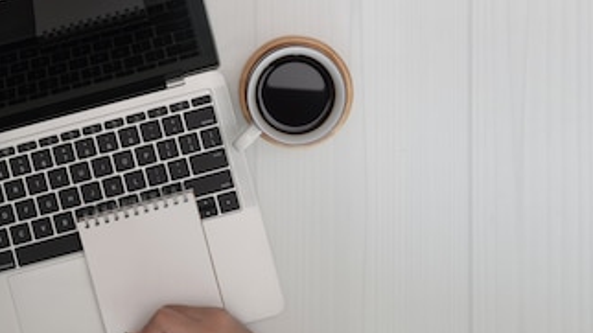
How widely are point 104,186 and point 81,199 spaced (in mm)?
24

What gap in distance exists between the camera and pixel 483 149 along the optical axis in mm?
901

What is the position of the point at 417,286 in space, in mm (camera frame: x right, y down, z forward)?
(117, 116, 902)

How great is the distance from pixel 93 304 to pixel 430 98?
14.8 inches

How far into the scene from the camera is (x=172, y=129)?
0.88 meters

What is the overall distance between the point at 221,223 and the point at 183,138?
9cm

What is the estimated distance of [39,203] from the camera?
0.89 m

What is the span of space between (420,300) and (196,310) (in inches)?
8.4

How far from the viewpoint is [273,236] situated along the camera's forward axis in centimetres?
90

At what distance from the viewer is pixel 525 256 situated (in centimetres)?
90

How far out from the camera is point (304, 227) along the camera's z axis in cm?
90

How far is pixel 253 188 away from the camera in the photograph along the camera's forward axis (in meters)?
0.89

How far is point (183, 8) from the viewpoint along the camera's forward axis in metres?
0.84

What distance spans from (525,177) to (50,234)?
17.9 inches

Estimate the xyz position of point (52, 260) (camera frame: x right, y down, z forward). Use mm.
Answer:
(-227, 88, 893)

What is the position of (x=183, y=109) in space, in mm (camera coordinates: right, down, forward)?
(-105, -53, 885)

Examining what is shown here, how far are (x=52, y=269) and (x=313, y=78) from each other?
30 cm

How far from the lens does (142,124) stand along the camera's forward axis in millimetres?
886
